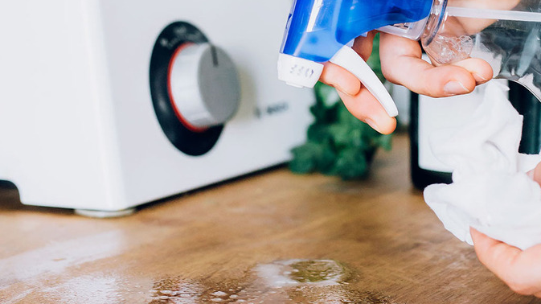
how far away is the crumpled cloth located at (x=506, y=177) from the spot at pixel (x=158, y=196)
It's about 0.264 meters.
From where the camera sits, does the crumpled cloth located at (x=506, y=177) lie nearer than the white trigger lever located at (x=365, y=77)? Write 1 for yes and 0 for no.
1
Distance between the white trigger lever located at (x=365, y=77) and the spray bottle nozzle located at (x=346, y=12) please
They're about 0.037 meters apart.
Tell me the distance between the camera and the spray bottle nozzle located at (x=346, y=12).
Close to 0.495 meters.
